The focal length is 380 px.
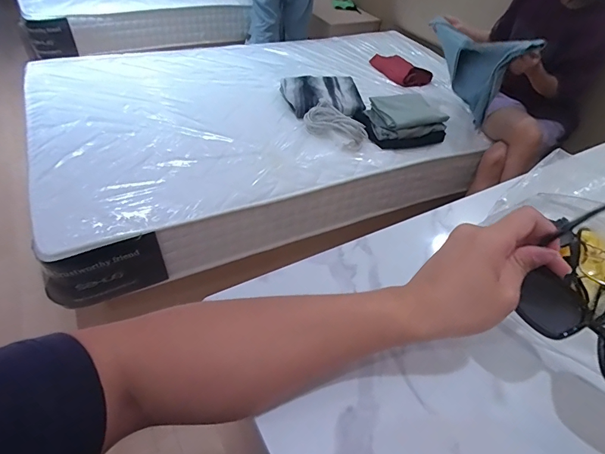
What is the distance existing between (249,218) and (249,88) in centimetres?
74.9

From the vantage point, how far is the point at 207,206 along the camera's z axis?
42.36 inches

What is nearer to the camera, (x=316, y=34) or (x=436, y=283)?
(x=436, y=283)

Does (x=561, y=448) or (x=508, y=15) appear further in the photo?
(x=508, y=15)

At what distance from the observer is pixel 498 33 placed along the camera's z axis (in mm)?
1635

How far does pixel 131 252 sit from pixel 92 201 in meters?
0.222

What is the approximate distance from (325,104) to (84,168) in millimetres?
823

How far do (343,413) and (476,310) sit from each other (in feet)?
0.448

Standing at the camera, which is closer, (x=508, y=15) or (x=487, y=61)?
(x=487, y=61)

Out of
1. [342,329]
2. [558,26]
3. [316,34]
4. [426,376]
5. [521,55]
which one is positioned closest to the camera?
[342,329]

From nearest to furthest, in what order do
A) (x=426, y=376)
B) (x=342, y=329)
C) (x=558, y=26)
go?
(x=342, y=329), (x=426, y=376), (x=558, y=26)

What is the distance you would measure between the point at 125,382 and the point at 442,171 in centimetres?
144.8

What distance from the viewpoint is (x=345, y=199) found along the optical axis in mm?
1349

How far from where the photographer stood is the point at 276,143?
1.330 meters

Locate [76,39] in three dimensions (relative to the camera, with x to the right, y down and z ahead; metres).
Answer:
(-1.304, -1.081, 2.170)

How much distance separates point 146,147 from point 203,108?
0.339m

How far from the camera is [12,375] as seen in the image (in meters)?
0.232

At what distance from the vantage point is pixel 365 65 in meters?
1.920

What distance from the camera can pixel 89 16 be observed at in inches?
84.19

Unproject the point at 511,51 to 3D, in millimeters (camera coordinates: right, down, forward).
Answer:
(676, -568, 1218)

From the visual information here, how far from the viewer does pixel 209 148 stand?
1.290 metres

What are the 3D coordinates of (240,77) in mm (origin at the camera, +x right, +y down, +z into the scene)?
(-283, -679, 1712)

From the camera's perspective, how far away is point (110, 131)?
1302 mm
